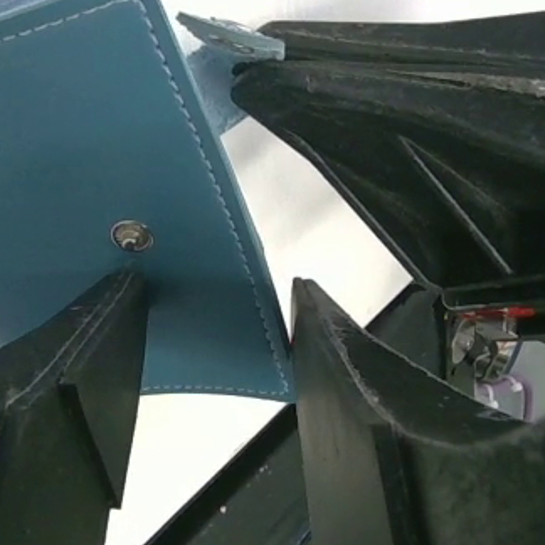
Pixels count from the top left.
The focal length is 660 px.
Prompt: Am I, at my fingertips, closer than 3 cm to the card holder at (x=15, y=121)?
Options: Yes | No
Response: No

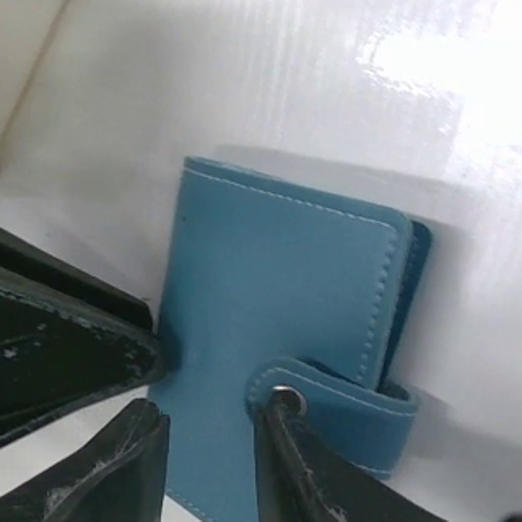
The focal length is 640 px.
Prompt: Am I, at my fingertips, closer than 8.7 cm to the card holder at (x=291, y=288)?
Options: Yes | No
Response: Yes

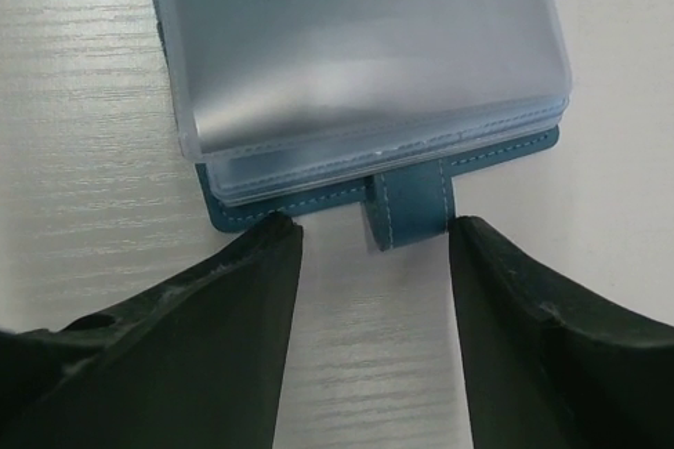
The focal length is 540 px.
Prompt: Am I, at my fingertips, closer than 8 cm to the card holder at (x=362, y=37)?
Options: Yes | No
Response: Yes

